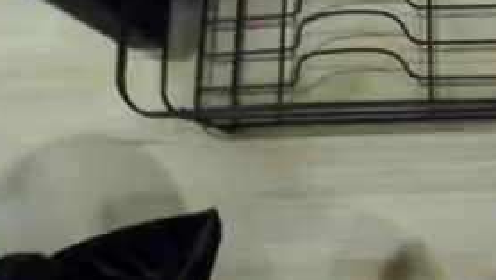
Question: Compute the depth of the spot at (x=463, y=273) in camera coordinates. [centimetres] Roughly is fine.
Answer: Around 42 cm.

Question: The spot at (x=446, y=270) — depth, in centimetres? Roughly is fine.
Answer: It's about 43 cm away.

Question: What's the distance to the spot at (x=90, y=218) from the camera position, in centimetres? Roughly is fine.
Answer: Roughly 52 cm from the viewpoint.

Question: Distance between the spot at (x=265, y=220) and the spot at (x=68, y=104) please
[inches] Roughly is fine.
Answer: roughly 8 in

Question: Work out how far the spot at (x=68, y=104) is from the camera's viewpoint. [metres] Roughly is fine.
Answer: 0.55 m or so.

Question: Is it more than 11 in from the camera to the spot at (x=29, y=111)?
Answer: yes

